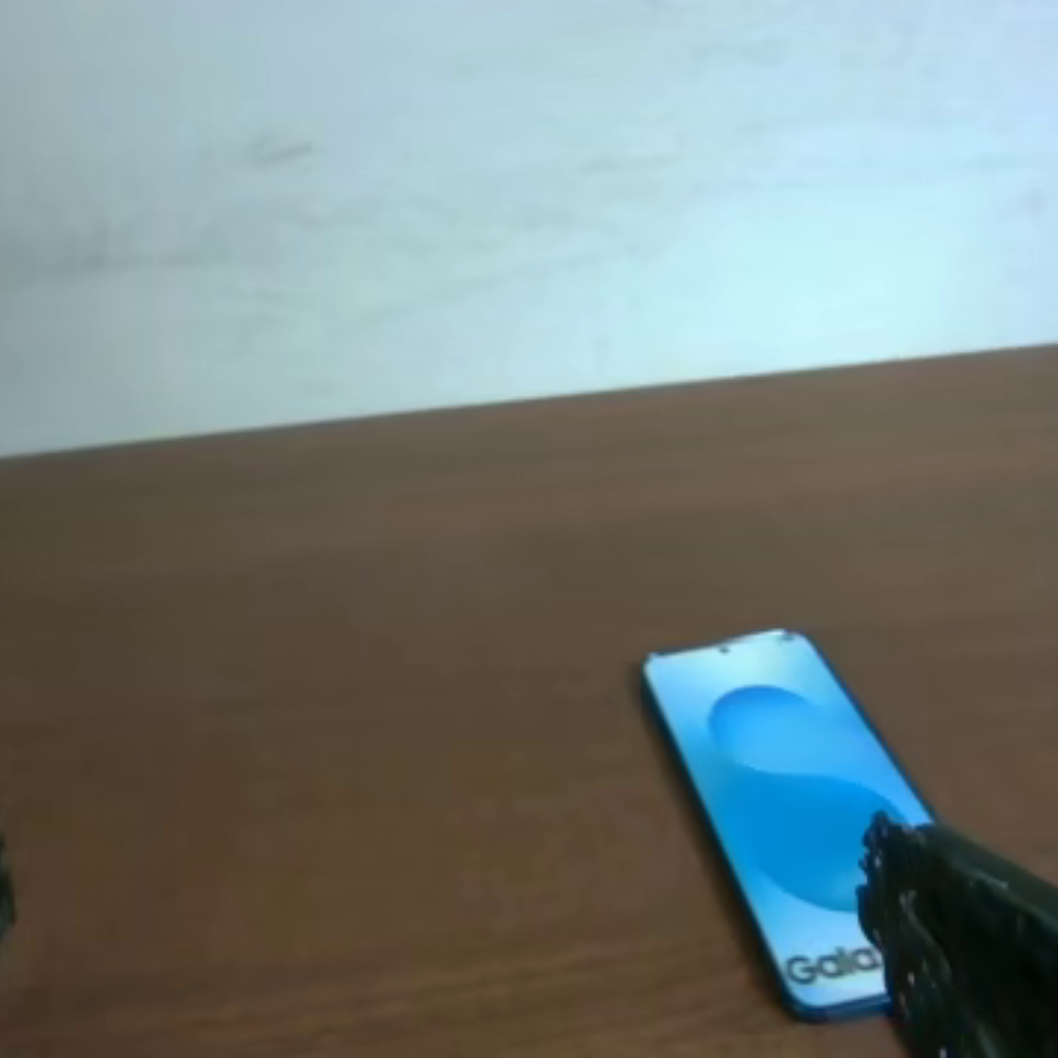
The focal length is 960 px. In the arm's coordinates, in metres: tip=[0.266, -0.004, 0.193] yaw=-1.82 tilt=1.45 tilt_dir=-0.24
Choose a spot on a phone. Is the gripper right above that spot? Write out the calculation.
Phone: pixel (794, 777)
Where the gripper would land: below the picture
Error right in the picture: about 0.106 m
Error up in the picture: about 0.181 m
Picture right, in the arm's axes = (cos(yaw), sin(yaw)) = (cos(-1.82), sin(-1.82)) = (-0.247, -0.969)
Picture up, in the arm's axes = (-sin(yaw), cos(yaw)) = (0.969, -0.247)
Move = error right * picture right + error up * picture up = 0.106 * (-0.247, -0.969) + 0.181 * (0.969, -0.247) = (0.149, -0.147) m
Target = tip + move = (0.266, -0.004) + (0.149, -0.147) = (0.415, -0.151) m
Length of the move = sqrt(0.149^2 + (-0.147)^2) = 0.209 m
Lined up (within 0.02 m)? 0.209 >= 0.02, so no
